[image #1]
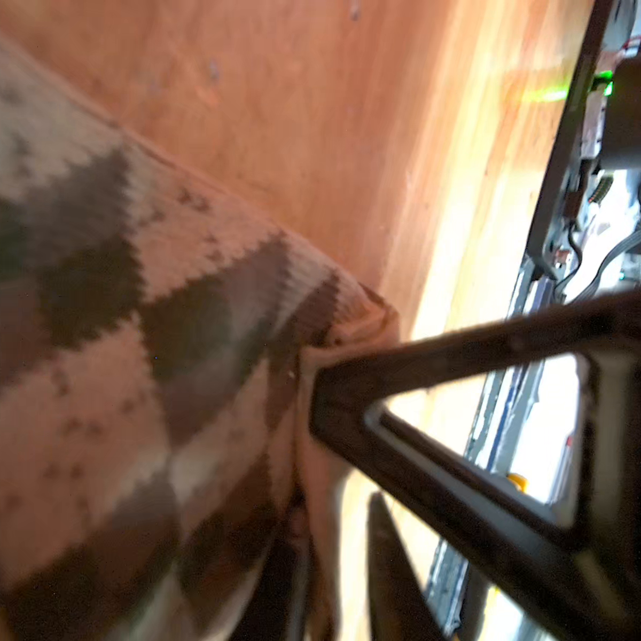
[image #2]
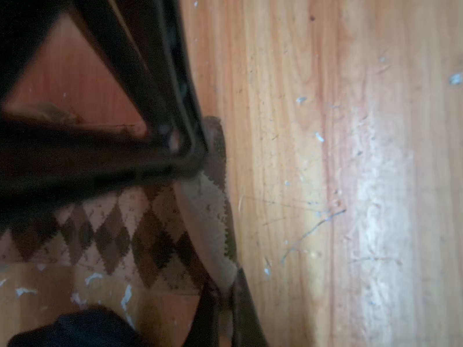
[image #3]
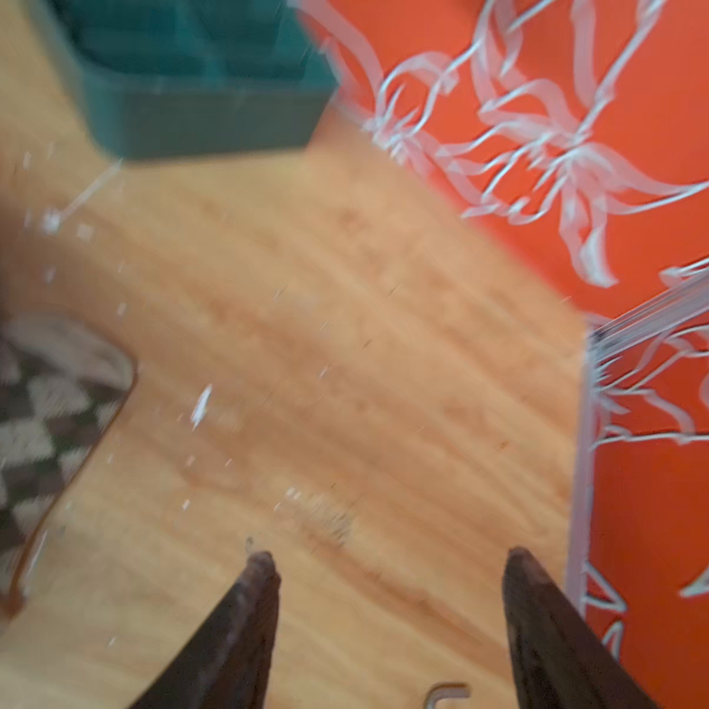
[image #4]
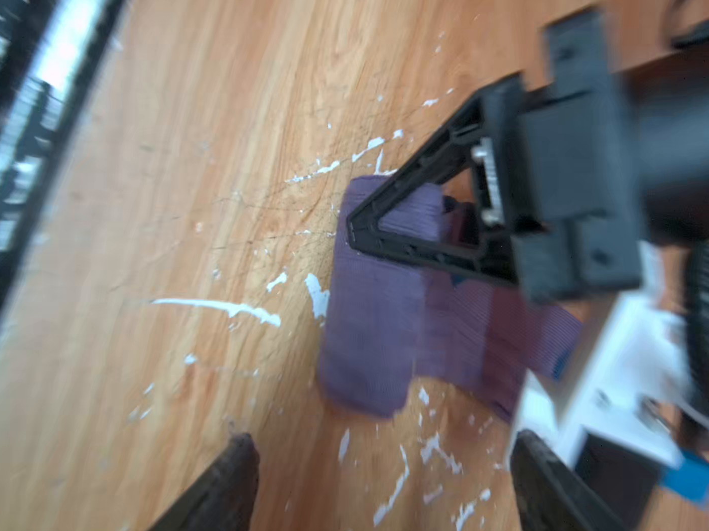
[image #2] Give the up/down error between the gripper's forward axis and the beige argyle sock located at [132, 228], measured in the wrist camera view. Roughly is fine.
4 millimeters up
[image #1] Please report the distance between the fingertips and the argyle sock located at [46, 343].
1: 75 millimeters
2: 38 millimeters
1
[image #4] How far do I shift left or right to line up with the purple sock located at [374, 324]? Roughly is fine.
4 millimeters left
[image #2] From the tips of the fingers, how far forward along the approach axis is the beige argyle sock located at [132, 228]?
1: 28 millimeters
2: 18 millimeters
1
